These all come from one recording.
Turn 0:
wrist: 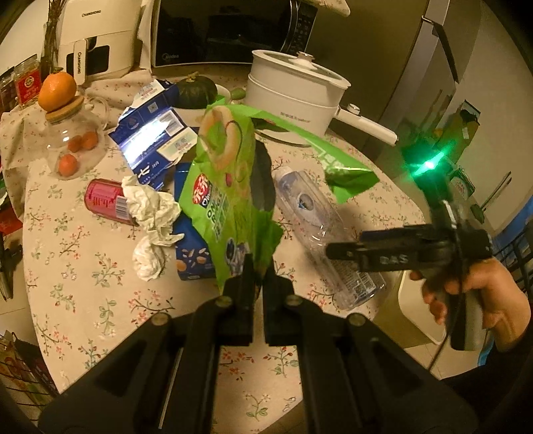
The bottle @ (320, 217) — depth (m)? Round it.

0.28 m

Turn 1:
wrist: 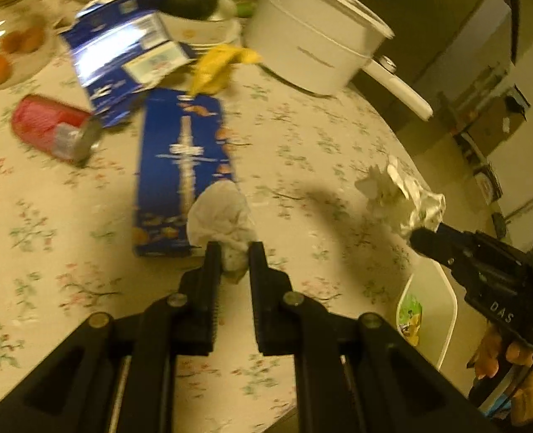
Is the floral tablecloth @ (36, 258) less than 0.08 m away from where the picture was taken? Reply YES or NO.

NO

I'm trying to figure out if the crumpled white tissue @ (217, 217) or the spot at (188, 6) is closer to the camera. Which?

the crumpled white tissue @ (217, 217)

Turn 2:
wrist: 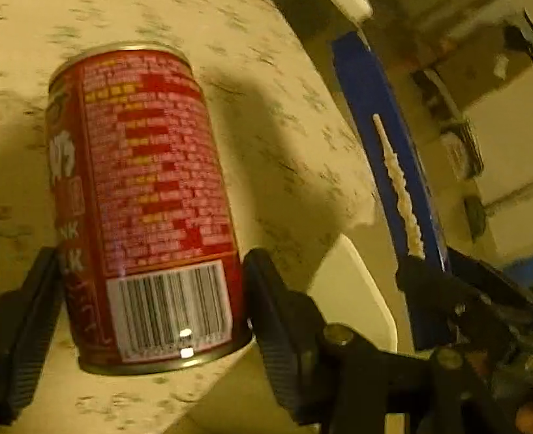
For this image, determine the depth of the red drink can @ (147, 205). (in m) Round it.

0.09 m

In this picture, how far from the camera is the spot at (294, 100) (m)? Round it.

0.42 m

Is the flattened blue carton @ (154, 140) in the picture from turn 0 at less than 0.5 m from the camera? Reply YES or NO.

YES

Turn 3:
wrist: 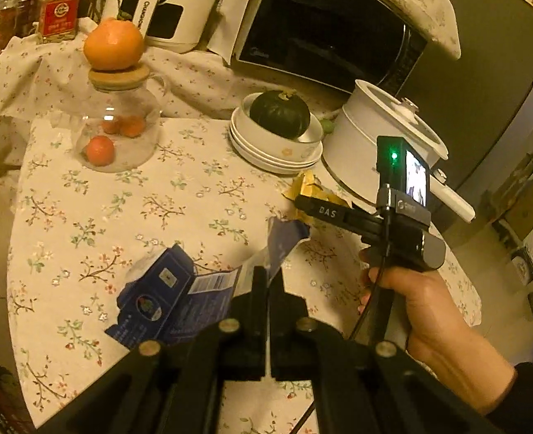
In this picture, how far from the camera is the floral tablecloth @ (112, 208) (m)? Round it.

0.26 m

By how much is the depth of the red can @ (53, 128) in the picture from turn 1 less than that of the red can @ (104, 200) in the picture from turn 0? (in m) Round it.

0.06 m

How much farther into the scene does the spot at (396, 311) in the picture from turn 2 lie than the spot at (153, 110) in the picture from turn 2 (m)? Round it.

1.11 m

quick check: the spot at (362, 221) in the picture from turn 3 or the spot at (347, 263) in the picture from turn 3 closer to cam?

the spot at (362, 221) in the picture from turn 3

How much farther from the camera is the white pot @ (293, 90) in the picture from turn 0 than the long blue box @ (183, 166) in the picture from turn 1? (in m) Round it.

0.12 m

